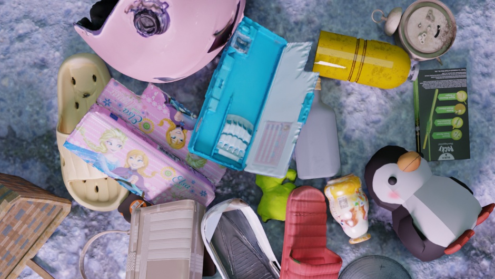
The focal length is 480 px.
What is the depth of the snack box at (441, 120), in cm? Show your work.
Edge pixels: (439, 69), (443, 160)
Physical size ≈ 15.1 cm
Size in the image = √((443 − 439)² + (160 − 69)²) = 91 px
Distance = focal length × physical size ÷ size in the image = 480 × 15.1 ÷ 91 = 79.6 cm
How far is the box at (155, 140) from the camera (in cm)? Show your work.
Edge pixels: (85, 113), (214, 198)
Physical size ≈ 23.6 cm
Size in the image = √((214 − 85)² + (198 − 113)²) = 154 px
Distance = focal length × physical size ÷ size in the image = 480 × 23.6 ÷ 154 = 73.6 cm
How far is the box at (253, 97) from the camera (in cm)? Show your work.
Edge pixels: (282, 37), (232, 169)
Physical size ≈ 22.0 cm
Size in the image = √((282 − 232)² + (169 − 37)²) = 141 px
Distance = focal length × physical size ÷ size in the image = 480 × 22.0 ÷ 141 = 74.9 cm
